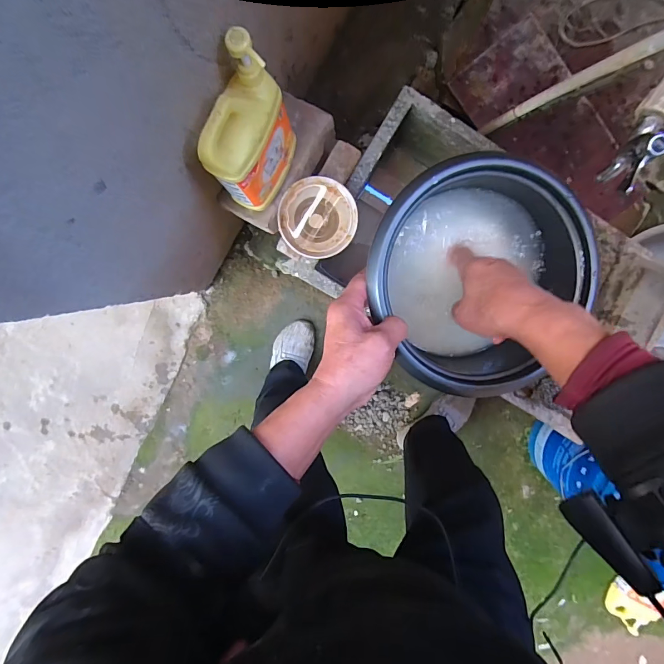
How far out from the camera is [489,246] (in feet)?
1.49

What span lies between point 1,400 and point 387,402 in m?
1.04

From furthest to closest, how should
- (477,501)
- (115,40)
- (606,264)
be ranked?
(606,264), (477,501), (115,40)

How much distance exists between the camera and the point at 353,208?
675 millimetres

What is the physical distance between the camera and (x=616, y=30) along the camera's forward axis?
0.81 metres

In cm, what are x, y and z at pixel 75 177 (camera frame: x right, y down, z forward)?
(-22.2, -13.4, 33.7)

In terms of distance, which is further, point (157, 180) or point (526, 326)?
point (157, 180)

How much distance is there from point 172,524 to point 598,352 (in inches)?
13.19

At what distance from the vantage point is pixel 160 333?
3.378ft

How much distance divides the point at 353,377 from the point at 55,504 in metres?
1.21

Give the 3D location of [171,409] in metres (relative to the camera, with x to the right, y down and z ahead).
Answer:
(-0.445, 0.216, 1.089)

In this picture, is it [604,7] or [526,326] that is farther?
[604,7]

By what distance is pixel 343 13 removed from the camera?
0.83 m

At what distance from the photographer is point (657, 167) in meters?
0.87

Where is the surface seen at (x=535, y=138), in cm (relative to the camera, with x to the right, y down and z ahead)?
(44.9, -42.8, 85.0)

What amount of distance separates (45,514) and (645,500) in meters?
1.38

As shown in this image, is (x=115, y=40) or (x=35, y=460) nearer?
(x=115, y=40)

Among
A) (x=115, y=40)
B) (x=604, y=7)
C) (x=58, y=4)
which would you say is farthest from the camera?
(x=604, y=7)

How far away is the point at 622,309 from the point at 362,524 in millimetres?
841

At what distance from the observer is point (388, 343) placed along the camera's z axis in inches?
13.10

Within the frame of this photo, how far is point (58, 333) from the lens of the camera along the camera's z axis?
3.364ft

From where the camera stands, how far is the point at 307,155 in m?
0.67

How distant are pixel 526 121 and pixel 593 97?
0.17 metres
